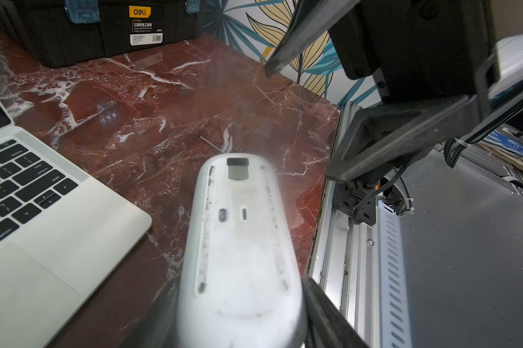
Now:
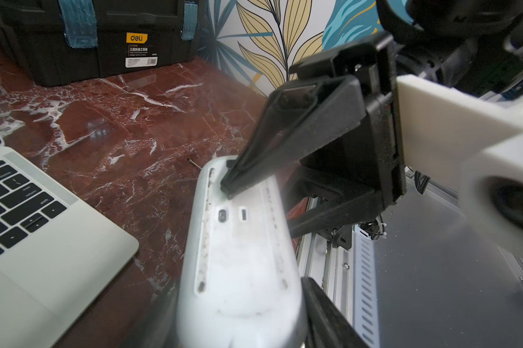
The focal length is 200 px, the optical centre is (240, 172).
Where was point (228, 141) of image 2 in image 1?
[239, 117]
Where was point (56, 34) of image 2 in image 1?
[56, 8]
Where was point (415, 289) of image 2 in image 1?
[447, 266]
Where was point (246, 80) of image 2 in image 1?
[256, 54]
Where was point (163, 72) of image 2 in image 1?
[169, 49]
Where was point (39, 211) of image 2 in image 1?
[52, 188]
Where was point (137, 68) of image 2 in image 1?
[143, 45]
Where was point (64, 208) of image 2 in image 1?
[76, 185]
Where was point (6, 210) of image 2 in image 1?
[19, 187]
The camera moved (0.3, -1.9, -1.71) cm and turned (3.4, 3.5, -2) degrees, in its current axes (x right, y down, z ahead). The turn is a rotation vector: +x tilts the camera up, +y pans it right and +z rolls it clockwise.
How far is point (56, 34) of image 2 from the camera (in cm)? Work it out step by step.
Match in image 1: (56, 8)
Lens distortion: small, but non-square pixels can throw off triangulation
Depth by eye: about 30.2 cm
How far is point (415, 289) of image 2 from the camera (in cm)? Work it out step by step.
Match in image 1: (447, 266)
Lens distortion: small, but non-square pixels can throw off triangulation
Depth by eye: about 34.2 cm
